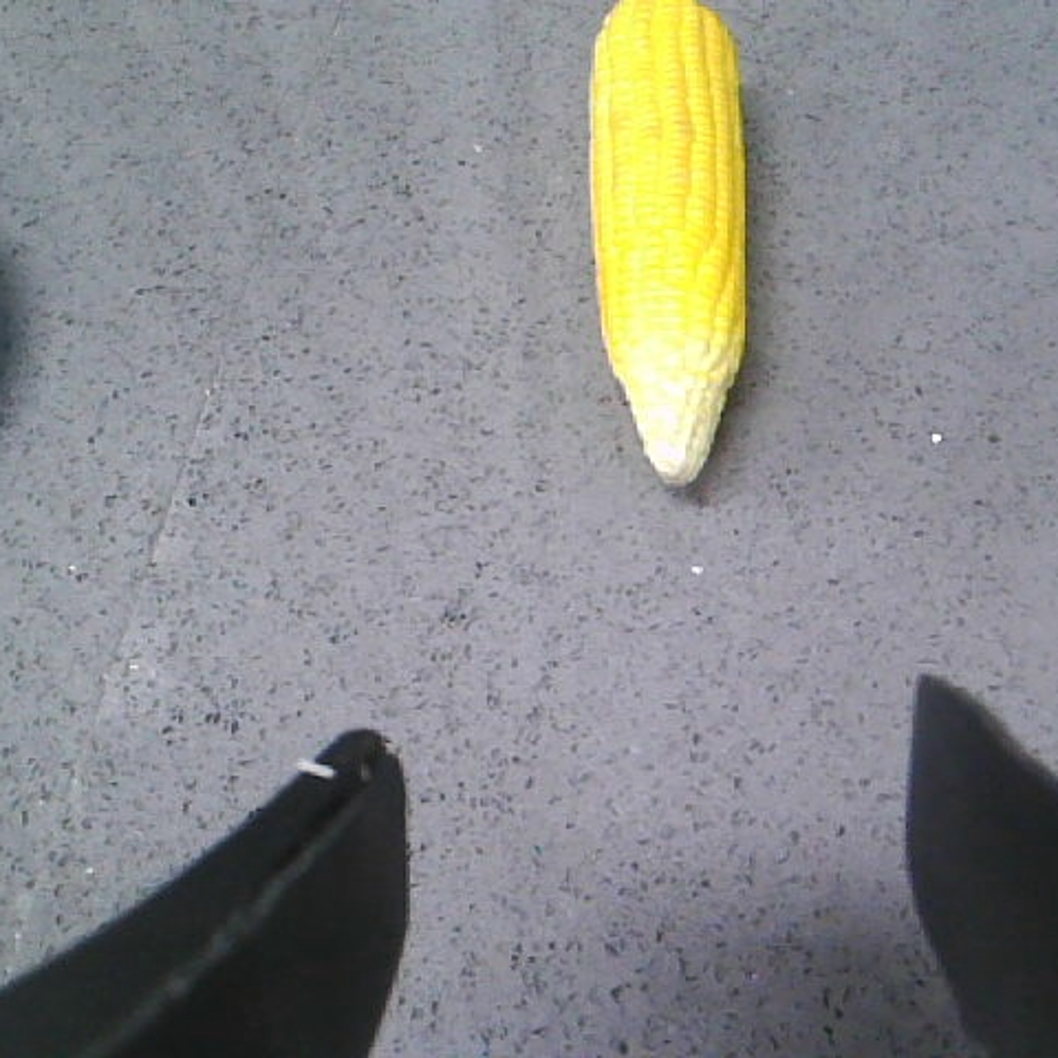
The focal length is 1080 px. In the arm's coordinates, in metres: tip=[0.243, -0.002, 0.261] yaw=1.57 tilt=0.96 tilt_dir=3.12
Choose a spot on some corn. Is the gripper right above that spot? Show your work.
Corn: pixel (666, 120)
Spot straight below the gripper: (655, 1033)
Gap right in the image ≈ 0.007 m
Gap up in the image ≈ 0.245 m
Image right, in the arm's axes = (cos(yaw), sin(yaw)) = (cos(1.57), sin(1.57)) = (0.001, 1.000)
Image up, in the arm's axes = (-sin(yaw), cos(yaw)) = (-1.000, 0.001)
Move = gap right × image right + gap up × image up = 0.007 × (0.001, 1.000) + 0.245 × (-1.000, 0.001) = (-0.245, 0.007) m
Target = tip + move = (0.243, -0.002) + (-0.245, 0.007) = (-0.002, 0.005) m
Length of the move = √((-0.245)² + 0.007²) = 0.245 m
Lined up (within 0.02 m)? 0.245 ≥ 0.02, so no
